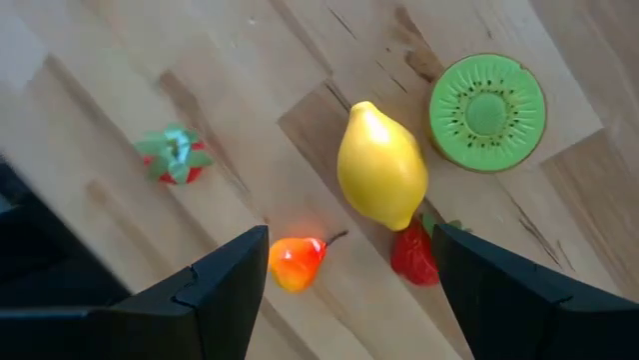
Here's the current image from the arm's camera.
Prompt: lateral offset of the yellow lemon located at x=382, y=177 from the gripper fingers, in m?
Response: right: 0.015 m

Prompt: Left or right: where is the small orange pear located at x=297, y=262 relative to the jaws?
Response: left

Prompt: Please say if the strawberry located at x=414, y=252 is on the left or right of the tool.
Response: right

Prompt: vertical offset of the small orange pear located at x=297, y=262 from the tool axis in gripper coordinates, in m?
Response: down: 0.054 m

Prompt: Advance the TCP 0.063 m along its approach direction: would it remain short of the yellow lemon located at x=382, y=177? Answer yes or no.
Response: no

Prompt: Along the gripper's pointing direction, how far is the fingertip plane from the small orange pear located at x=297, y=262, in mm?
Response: about 61 mm

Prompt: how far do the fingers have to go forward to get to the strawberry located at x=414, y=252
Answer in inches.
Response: about 1.7 in

